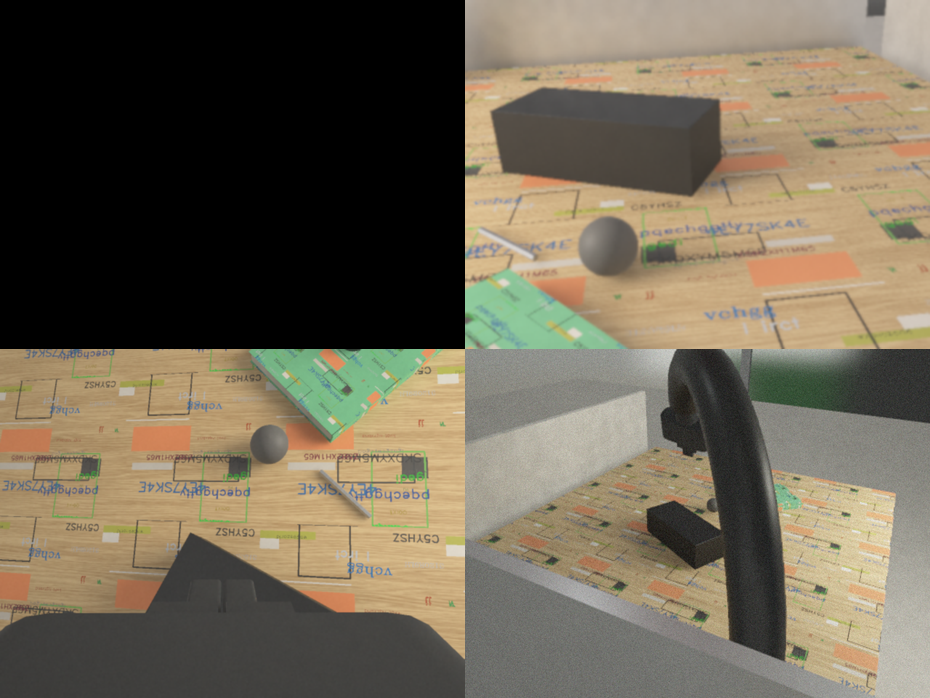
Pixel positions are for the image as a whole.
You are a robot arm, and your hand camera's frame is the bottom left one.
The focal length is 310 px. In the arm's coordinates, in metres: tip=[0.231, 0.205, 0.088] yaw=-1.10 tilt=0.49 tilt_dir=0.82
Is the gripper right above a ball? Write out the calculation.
Ball: pixel (269, 444)
Spot straight below the gripper: (252, 580)
Gap right in the picture ≈ 0.016 m
Gap up in the picture ≈ 0.140 m
Picture right, in the arm's axes = (cos(yaw), sin(yaw)) = (cos(-1.10), sin(-1.10)) = (0.454, -0.891)
Picture up, in the arm's axes = (-sin(yaw), cos(yaw)) = (0.891, 0.454)
Move = gap right × picture right + gap up × picture up = 0.016 × (0.454, -0.891) + 0.140 × (0.891, 0.454) = (0.132, 0.049) m
Target = tip + move = (0.231, 0.205) + (0.132, 0.049) = (0.363, 0.254) m
Distance to move = √(0.132² + 0.049²) = 0.141 m
Lined up (within 0.02 m)? 0.141 ≥ 0.02, so no
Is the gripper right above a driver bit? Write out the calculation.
Driver bit: pixel (345, 493)
Spot straight below the gripper: (252, 580)
Gap right in the picture ≈ 0.098 m
Gap up in the picture ≈ 0.093 m
Picture right, in the arm's axes = (cos(yaw), sin(yaw)) = (cos(-1.10), sin(-1.10)) = (0.454, -0.891)
Picture up, in the arm's axes = (-sin(yaw), cos(yaw)) = (0.891, 0.454)
Move = gap right × picture right + gap up × picture up = 0.098 × (0.454, -0.891) + 0.093 × (0.891, 0.454) = (0.127, -0.045) m
Target = tip + move = (0.231, 0.205) + (0.127, -0.045) = (0.358, 0.160) m
Distance to move = √(0.127² + (-0.045)²) = 0.135 m
Lined up (within 0.02 m)? 0.135 ≥ 0.02, so no
